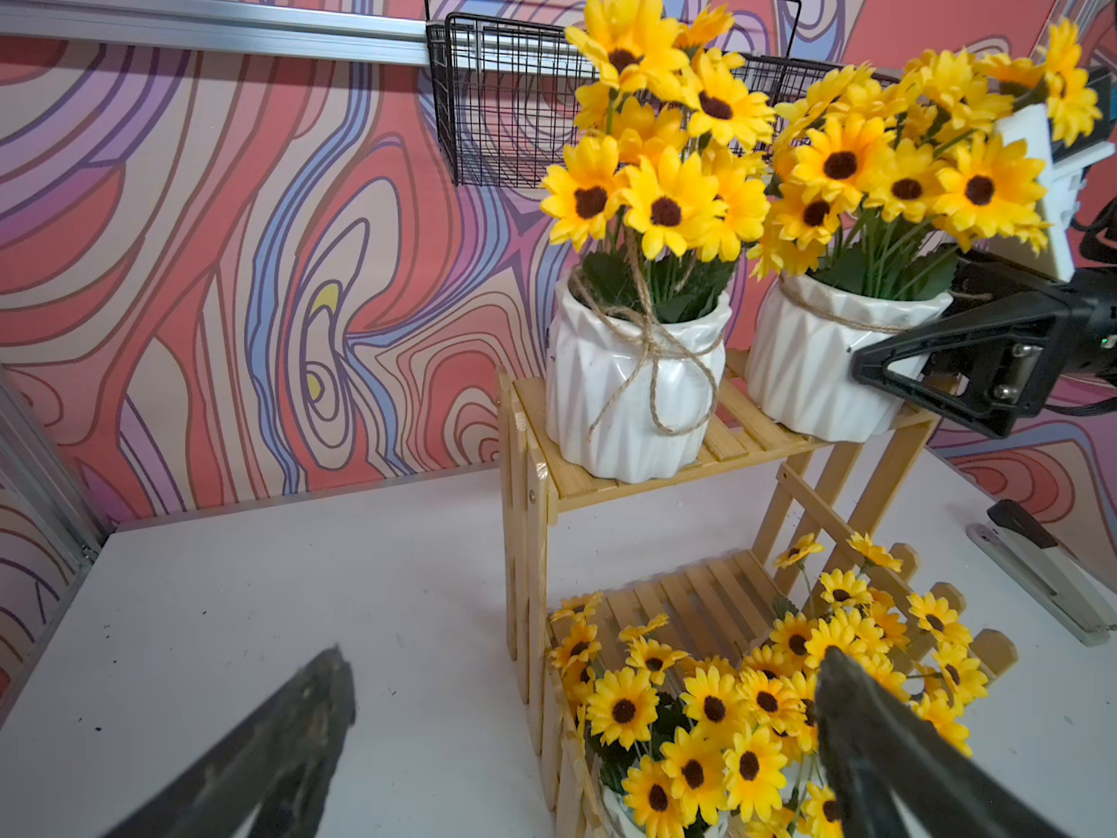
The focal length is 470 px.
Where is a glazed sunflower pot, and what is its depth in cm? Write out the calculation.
Location: (806, 391)
Edges: (825, 439), (858, 294)
Size in pixels = √((858 − 825)² + (439 − 294)²) = 149 px
Real size ≈ 8.0 cm
Depth = focal length × real size / size in pixels = 470 × 8.0 / 149 = 25.2 cm
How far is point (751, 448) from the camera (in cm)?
27.0
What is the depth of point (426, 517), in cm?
57.8
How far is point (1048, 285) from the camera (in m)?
0.231
